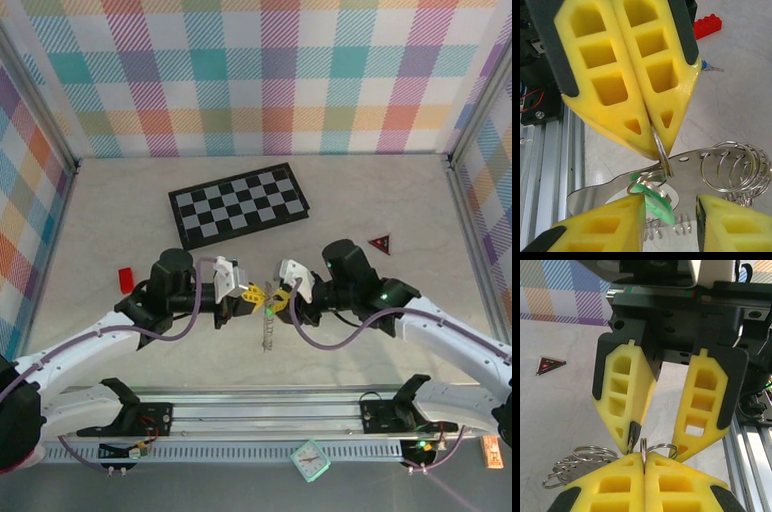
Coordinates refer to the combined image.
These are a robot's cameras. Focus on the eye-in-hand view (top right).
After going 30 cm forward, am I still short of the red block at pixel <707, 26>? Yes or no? yes
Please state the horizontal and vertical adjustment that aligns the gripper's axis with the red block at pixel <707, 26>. 7.8 cm to the right; 7.1 cm up
